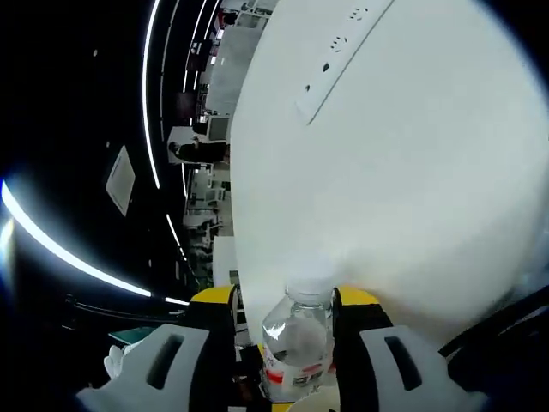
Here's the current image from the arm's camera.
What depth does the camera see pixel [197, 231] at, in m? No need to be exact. 4.81 metres.
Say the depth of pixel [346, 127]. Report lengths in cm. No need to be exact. 12 centimetres.
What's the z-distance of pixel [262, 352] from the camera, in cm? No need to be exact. 15 centimetres.
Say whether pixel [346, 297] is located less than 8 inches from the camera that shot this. Yes.
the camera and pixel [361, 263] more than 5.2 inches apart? No.
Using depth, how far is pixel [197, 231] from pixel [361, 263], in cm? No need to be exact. 537 centimetres.
